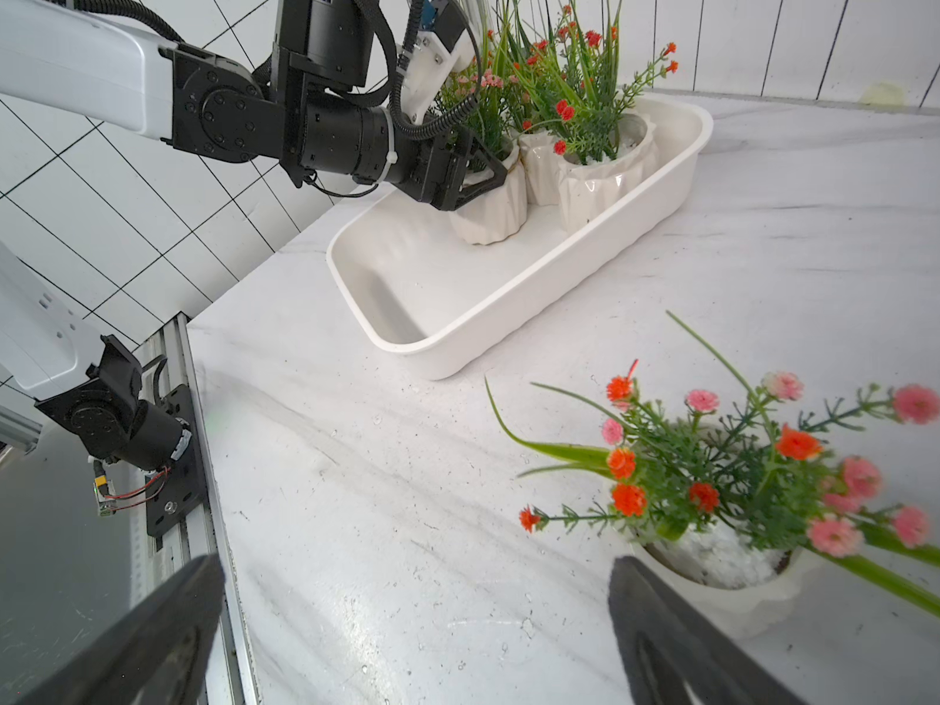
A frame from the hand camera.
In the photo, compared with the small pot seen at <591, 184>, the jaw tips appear lower.
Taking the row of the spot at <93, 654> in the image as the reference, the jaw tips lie above it.
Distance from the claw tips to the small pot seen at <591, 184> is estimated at 0.36 m.
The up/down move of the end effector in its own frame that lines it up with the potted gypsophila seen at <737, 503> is 0.02 m down.
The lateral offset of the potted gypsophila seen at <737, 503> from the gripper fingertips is 0.12 m right.
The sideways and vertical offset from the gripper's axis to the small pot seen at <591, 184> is 0.16 m right and 0.06 m up.
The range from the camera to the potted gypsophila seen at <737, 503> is 0.14 m.
